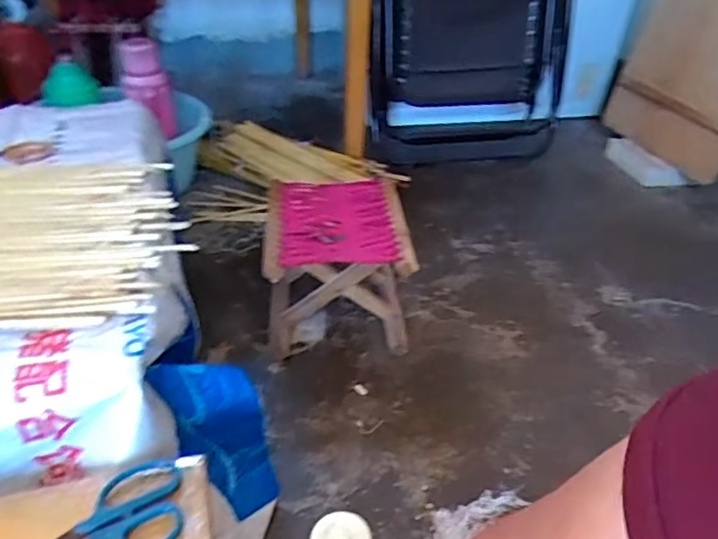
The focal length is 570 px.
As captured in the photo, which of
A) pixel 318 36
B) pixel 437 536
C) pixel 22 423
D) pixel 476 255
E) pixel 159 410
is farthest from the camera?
pixel 318 36

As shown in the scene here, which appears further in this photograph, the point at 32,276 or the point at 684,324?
the point at 684,324

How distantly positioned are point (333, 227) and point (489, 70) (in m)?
0.978

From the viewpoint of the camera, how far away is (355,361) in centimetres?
108.9

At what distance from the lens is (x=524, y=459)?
0.916 meters

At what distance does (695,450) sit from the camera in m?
0.194

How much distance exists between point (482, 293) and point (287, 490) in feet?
1.972

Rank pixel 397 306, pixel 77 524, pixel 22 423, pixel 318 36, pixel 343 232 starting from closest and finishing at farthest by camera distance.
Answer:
1. pixel 77 524
2. pixel 22 423
3. pixel 343 232
4. pixel 397 306
5. pixel 318 36

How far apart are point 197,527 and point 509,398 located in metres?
0.621

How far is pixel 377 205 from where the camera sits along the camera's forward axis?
1.106 metres

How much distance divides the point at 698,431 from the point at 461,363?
0.898 metres

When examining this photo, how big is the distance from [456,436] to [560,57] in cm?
144.8

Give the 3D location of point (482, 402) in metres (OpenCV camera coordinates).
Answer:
(0.216, 0.233, 1.003)

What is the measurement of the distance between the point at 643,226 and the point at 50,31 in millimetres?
1869

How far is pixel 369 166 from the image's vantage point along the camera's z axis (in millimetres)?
1521

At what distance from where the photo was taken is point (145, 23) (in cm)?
202.2

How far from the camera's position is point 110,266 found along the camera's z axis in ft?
2.504

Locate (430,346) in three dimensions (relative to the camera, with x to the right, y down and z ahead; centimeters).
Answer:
(13.9, 14.9, 111.2)

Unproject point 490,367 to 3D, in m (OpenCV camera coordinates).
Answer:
(0.246, 0.183, 1.072)

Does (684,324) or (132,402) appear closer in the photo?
(132,402)

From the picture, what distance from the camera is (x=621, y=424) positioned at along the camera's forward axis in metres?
0.991

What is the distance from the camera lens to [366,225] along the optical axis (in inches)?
41.57

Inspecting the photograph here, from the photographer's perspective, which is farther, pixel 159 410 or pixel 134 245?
pixel 134 245
